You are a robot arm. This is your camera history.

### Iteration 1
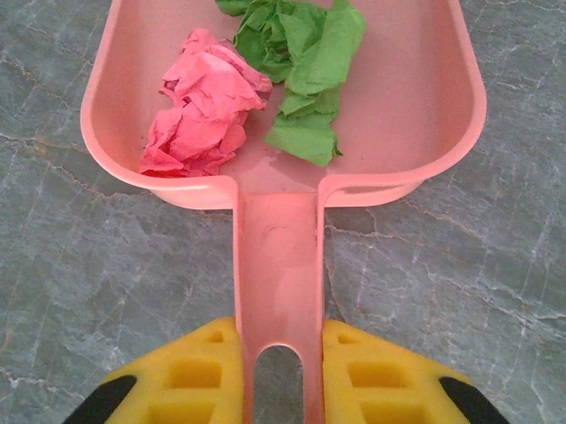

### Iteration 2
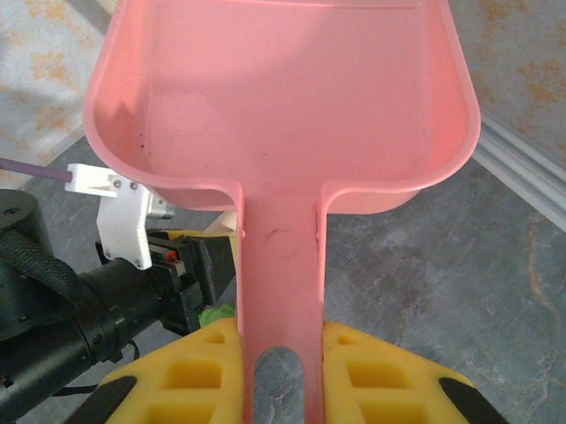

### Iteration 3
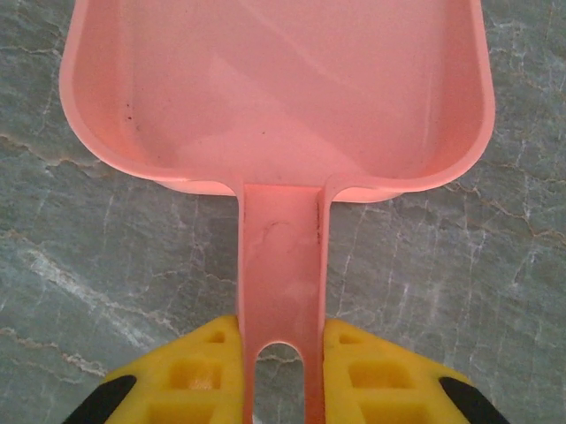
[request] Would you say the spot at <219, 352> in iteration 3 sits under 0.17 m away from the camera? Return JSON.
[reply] {"answer": true}
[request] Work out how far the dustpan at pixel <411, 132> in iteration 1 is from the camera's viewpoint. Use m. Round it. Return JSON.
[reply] {"answer_m": 0.14}
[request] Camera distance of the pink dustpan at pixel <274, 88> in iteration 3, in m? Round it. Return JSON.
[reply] {"answer_m": 0.14}
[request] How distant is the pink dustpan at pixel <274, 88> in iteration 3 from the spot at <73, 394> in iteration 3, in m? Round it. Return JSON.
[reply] {"answer_m": 0.14}
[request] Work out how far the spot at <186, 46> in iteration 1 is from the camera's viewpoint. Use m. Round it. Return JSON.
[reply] {"answer_m": 0.13}
